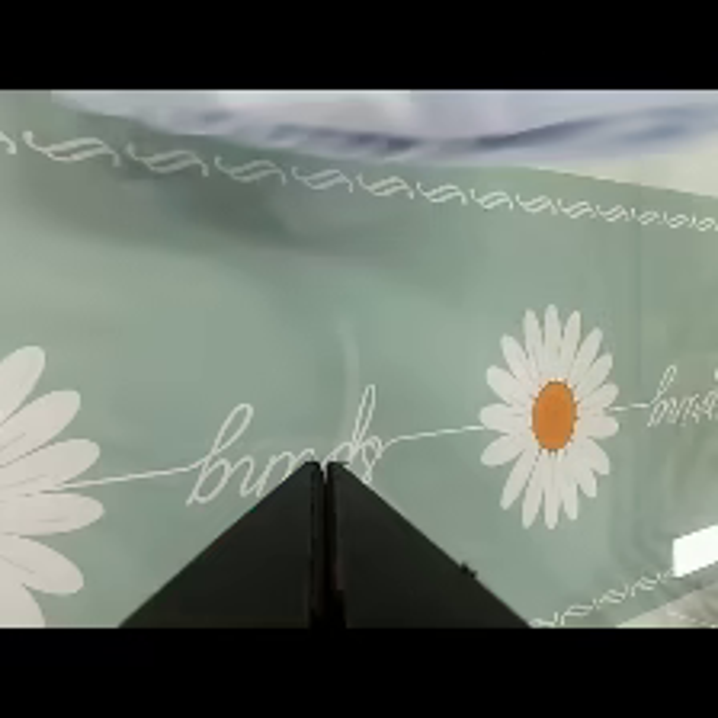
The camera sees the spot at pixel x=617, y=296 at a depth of 18.0 in.
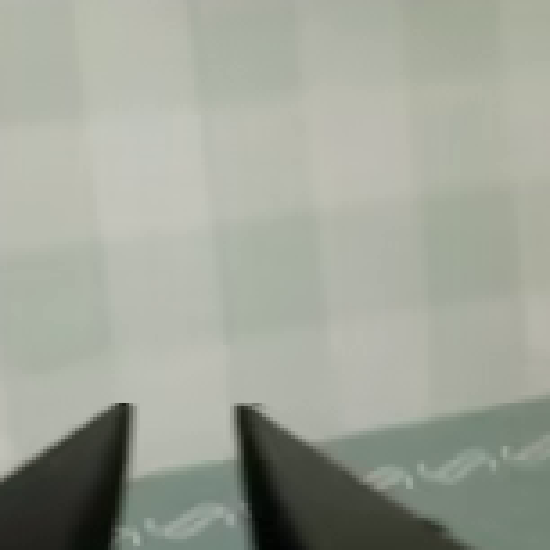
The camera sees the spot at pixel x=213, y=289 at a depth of 12.1 in.
